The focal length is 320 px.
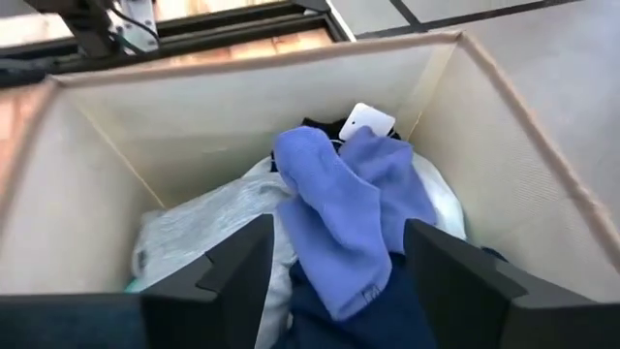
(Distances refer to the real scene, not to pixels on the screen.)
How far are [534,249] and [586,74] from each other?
208.2 cm

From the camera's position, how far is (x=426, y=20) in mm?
1851

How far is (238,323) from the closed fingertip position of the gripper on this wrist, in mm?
50

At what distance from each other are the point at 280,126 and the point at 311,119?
0.03m

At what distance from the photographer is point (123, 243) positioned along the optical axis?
25.6 cm

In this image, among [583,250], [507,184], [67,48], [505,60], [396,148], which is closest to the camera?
[583,250]

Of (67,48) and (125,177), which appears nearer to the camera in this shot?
(125,177)

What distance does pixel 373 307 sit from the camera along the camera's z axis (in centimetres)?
18.4

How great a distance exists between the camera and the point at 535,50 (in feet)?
5.78

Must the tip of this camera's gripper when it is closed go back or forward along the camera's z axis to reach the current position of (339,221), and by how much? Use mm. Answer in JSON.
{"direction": "forward", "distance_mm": 93}

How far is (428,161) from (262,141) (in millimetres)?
160

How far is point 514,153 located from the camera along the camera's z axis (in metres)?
0.21

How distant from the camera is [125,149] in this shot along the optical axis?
25.9 centimetres

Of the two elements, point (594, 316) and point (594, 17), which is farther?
point (594, 17)

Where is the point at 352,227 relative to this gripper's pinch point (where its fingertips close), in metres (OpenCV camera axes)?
(0.015, 0.014, 0.090)

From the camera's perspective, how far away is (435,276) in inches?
3.34

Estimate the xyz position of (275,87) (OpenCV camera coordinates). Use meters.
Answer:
(-0.027, -0.067, 0.238)

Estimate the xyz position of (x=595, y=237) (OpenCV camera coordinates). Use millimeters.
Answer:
(151, 33, 166)

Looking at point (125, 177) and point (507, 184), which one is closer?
point (507, 184)

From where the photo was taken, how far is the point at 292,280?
7.63 inches

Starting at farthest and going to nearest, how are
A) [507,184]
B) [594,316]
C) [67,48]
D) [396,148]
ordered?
[67,48] > [396,148] > [507,184] > [594,316]

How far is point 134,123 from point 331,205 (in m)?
0.16

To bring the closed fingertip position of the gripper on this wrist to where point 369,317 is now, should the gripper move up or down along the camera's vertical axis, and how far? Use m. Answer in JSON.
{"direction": "down", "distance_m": 0.063}

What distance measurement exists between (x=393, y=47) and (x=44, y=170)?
24.2 centimetres

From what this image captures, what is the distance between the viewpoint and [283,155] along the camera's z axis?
229mm

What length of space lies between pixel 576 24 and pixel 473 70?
2395 mm

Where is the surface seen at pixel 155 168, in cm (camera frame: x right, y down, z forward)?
(-14.3, -0.7, 28.7)
